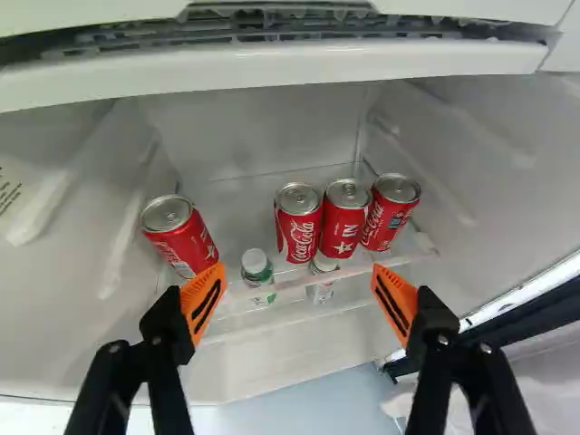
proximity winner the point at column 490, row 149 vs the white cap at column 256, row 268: the point at column 490, row 149
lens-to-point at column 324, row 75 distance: 0.113 metres
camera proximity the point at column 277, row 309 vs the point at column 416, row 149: the point at column 416, row 149
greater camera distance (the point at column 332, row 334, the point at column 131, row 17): the point at column 332, row 334
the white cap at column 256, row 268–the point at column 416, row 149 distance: 0.300 metres
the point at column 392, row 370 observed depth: 0.525 metres
